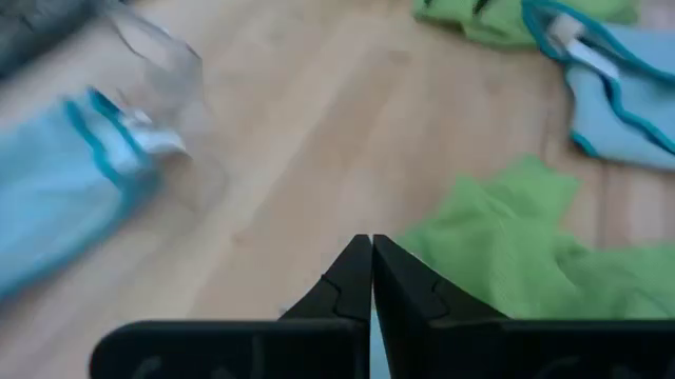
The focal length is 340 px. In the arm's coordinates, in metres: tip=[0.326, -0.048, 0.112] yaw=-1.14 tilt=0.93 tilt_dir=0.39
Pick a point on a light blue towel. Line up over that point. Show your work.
Light blue towel: pixel (78, 172)
Where the gripper would land: (346, 332)
Gap right in the image ≈ -0.193 m
Gap up in the image ≈ 0.101 m
Image right, in the arm's axes = (cos(yaw), sin(yaw)) = (cos(-1.14), sin(-1.14)) = (0.418, -0.909)
Image up, in the arm's axes = (-sin(yaw), cos(yaw)) = (0.909, 0.418)
Move = gap right × image right + gap up × image up = -0.193 × (0.418, -0.909) + 0.101 × (0.909, 0.418) = (0.011, 0.218) m
Goal = tip + move = (0.326, -0.048) + (0.011, 0.218) = (0.337, 0.170) m
Distance to move = √(0.011² + 0.218²) = 0.218 m
Lined up before the move (within 0.02 m)? 0.218 ≥ 0.02, so no
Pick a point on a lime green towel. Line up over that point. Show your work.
Lime green towel: pixel (490, 242)
Where the gripper would land: (346, 332)
Gap right in the image ≈ 0.084 m
Gap up in the image ≈ 0.043 m
Image right, in the arm's axes = (cos(yaw), sin(yaw)) = (cos(-1.14), sin(-1.14)) = (0.418, -0.909)
Image up, in the arm's axes = (-sin(yaw), cos(yaw)) = (0.909, 0.418)
Move = gap right × image right + gap up × image up = 0.084 × (0.418, -0.909) + 0.043 × (0.909, 0.418) = (0.074, -0.058) m
Goal = tip + move = (0.326, -0.048) + (0.074, -0.058) = (0.400, -0.106) m
Distance to move = √(0.074² + (-0.058)²) = 0.094 m
Lined up before the move (within 0.02 m)? 0.094 ≥ 0.02, so no
